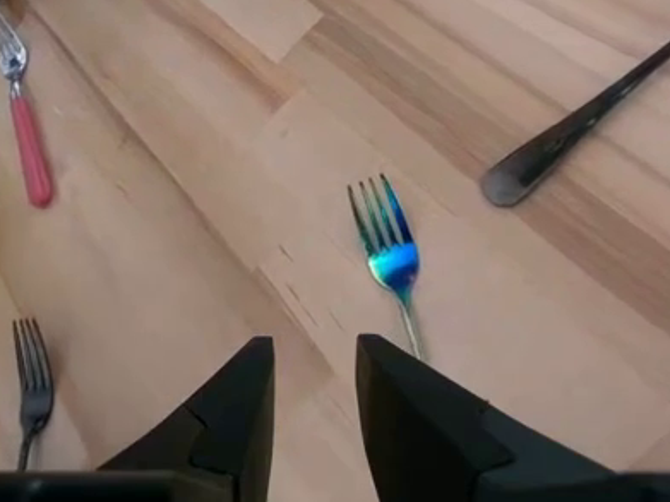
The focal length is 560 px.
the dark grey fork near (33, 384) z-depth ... 31.7 cm
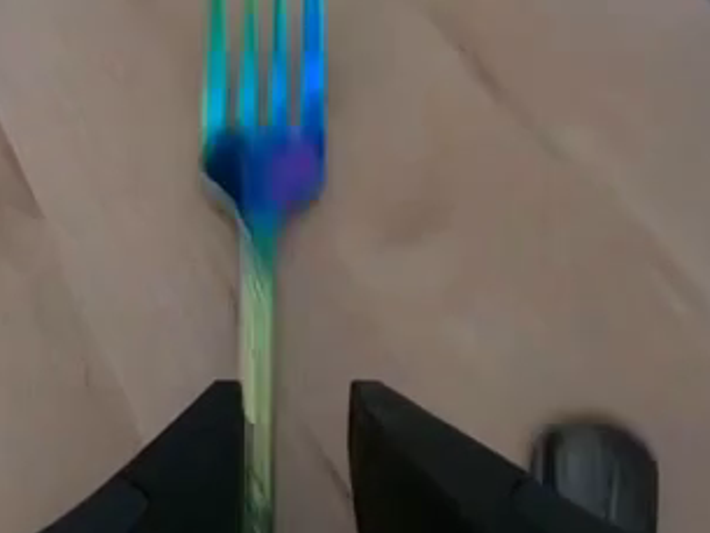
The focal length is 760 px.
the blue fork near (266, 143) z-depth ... 13.9 cm
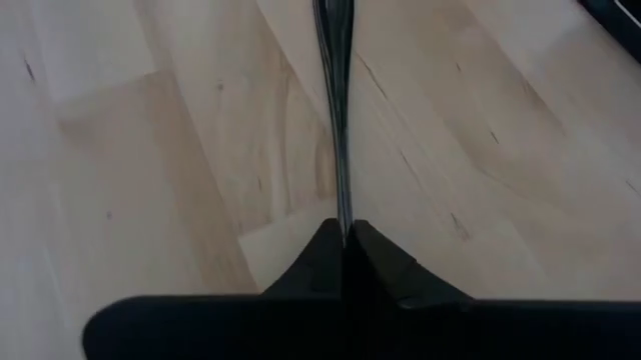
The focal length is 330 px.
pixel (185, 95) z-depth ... 10.1 cm
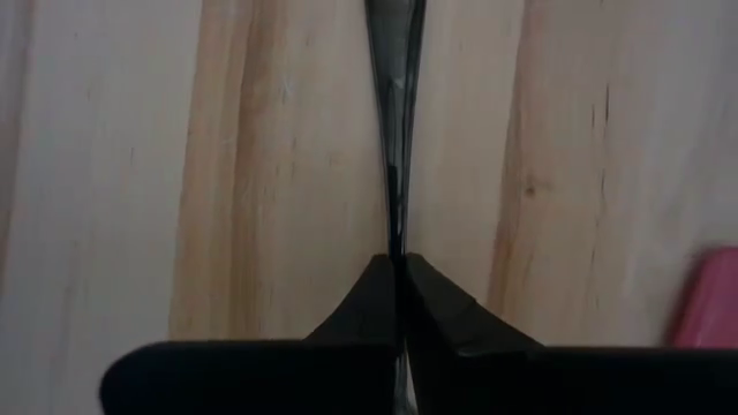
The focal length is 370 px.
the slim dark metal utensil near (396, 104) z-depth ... 10.7 cm
